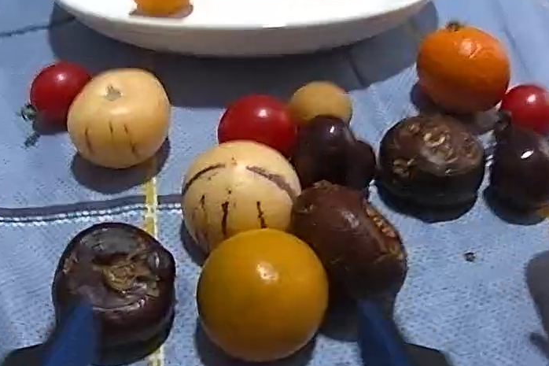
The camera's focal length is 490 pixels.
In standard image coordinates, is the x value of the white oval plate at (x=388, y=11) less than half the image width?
No.
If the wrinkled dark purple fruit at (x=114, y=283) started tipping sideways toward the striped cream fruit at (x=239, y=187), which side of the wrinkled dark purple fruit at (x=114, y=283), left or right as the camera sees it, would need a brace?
Right.
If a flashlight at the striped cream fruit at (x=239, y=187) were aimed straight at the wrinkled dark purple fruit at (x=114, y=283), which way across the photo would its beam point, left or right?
Left.
